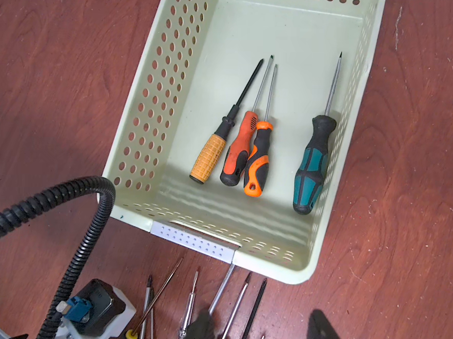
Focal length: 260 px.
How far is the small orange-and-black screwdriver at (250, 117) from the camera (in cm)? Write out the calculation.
True size ≈ 16.1 cm
Endpoints: (227, 185), (272, 55)
Size in the image = √((272 - 227)² + (185 - 55)²) = 138 px
Depth = focal length · true size / size in the image = 260 · 16.1 / 138 = 30.3 cm
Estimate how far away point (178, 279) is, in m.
0.308
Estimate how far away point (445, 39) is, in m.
0.294
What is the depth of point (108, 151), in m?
0.356
